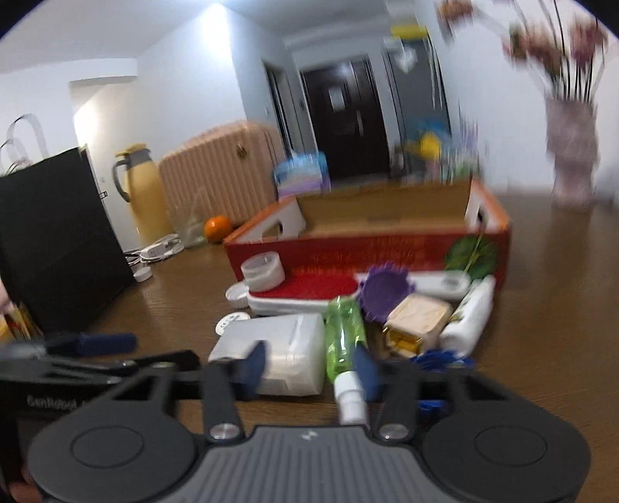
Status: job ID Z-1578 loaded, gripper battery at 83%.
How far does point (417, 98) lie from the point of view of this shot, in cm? 235.7
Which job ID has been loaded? Z-1578
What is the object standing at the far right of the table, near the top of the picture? It is a vase holding pinkish dried-looking flowers.
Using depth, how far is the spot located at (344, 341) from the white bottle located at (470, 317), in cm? 10.1
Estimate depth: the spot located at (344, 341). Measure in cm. 21.3
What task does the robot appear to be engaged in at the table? Picking up or sorting tabletop items
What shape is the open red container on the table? It is rectangular, like a shallow box.
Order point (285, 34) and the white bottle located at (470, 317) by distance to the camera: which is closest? white bottle located at (470, 317)
